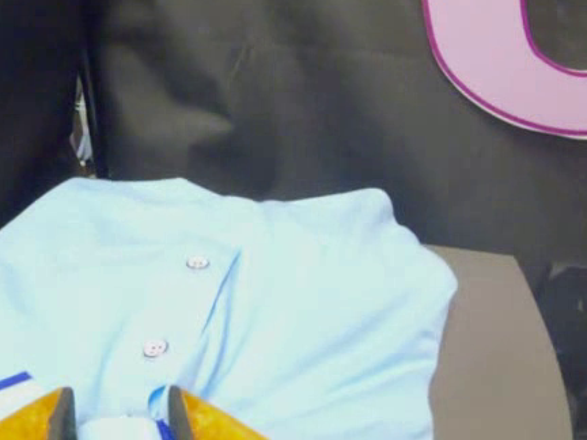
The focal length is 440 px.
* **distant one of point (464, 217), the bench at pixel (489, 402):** point (464, 217)
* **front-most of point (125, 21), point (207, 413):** point (207, 413)
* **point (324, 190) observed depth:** 19 inches
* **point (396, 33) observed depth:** 16 inches
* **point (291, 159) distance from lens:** 19 inches
